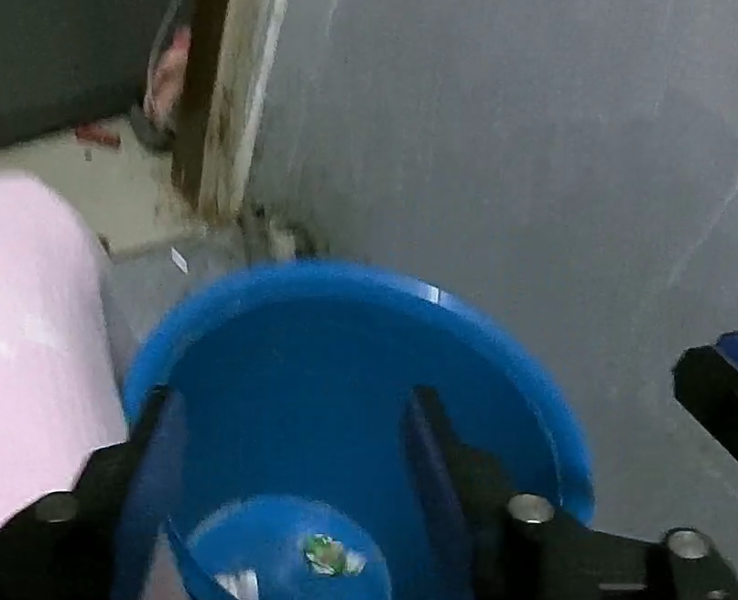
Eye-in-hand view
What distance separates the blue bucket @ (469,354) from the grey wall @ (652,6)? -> 395 millimeters
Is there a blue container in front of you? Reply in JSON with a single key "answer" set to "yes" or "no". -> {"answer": "yes"}
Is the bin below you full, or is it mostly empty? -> The bin is mostly empty, with just a few small scraps at the bottom.
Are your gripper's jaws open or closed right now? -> Your gripper's jaws are open.
